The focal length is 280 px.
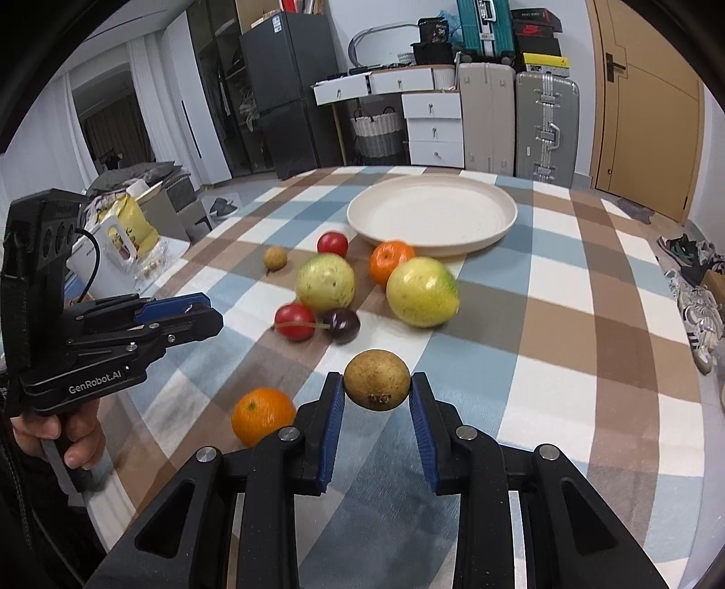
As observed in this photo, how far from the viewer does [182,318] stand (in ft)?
0.467

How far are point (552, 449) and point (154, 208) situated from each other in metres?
1.443

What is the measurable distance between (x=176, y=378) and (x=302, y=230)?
24.2 centimetres

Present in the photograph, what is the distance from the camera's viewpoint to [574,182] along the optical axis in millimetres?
1425

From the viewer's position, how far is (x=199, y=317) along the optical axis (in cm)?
15.2

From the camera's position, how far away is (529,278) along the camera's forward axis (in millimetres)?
224

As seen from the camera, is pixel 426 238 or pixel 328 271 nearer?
pixel 328 271

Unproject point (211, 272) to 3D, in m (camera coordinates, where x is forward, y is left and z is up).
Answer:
(0.322, 0.219, 0.056)

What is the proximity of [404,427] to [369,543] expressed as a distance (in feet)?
0.239

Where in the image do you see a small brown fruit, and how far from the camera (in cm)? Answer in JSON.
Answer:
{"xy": [377, 385], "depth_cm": 10.7}

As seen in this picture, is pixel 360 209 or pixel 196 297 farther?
pixel 360 209

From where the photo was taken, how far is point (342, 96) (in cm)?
133.4

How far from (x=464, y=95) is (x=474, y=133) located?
23.1 cm

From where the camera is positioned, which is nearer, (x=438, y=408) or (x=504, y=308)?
(x=438, y=408)

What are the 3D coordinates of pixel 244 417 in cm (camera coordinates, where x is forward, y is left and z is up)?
(13.6, 7.3, -5.8)

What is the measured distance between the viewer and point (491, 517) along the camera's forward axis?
44 millimetres

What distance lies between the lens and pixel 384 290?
24.1cm

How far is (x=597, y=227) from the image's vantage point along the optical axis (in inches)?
10.65
